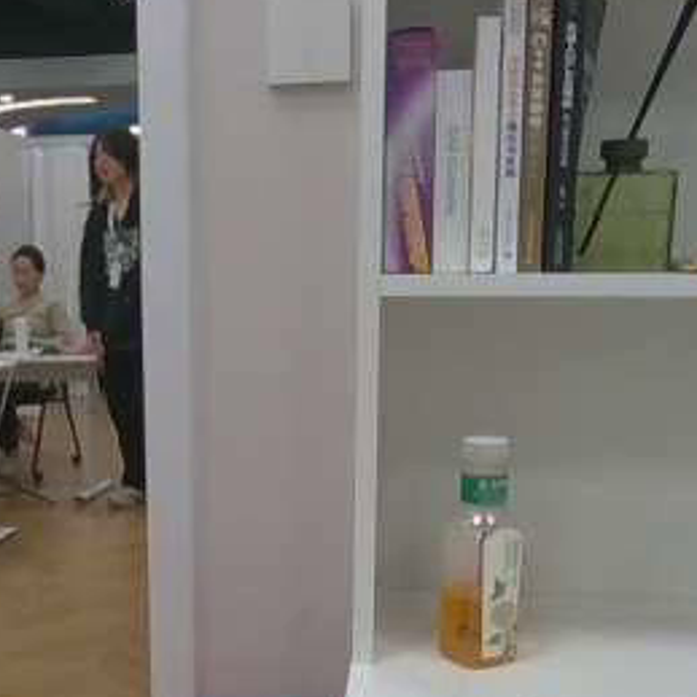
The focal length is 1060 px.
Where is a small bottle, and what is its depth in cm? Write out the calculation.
Pixel: (480, 544)
Edges: (475, 666), (492, 438)
Apparent span = √((492 − 475)² + (666 − 438)²) = 229 px
Actual span ≈ 20.1 cm
Depth = focal length × actual span ÷ apparent span = 1060 × 20.1 ÷ 229 = 93.0 cm
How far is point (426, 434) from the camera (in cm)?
113.6
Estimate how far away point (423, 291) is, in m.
0.88
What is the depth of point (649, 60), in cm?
102.2
